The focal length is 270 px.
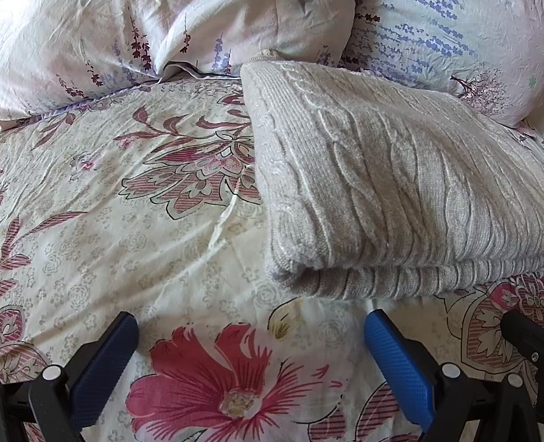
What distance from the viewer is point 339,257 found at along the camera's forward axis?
8.5cm

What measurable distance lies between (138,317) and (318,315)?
7.7cm

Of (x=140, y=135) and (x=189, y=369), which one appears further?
(x=140, y=135)

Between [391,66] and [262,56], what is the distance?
16.7 centimetres

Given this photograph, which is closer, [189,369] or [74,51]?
[189,369]

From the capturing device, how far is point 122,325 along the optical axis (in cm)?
8.6

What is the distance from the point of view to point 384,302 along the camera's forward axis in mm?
115

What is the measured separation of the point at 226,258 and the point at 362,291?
0.062 meters

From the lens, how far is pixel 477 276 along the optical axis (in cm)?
11.7

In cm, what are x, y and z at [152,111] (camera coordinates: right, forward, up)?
(-11.2, 22.7, 10.8)

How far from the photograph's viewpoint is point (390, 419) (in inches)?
3.08

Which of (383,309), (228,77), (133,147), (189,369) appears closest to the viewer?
(189,369)

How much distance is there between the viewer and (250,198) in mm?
148

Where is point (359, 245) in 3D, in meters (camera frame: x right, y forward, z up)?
(0.029, 0.087, -0.008)

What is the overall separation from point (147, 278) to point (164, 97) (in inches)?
8.23

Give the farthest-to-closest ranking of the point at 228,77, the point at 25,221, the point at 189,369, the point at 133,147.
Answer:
1. the point at 228,77
2. the point at 133,147
3. the point at 25,221
4. the point at 189,369

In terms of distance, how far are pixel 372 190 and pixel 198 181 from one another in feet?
0.343

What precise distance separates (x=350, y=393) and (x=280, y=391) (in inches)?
1.08

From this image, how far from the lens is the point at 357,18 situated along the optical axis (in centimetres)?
25.8

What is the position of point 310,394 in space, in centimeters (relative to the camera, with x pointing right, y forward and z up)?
(1.6, 8.6, -6.4)

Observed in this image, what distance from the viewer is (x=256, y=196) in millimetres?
148

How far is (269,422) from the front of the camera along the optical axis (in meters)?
0.079

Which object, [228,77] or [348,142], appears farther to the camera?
[228,77]
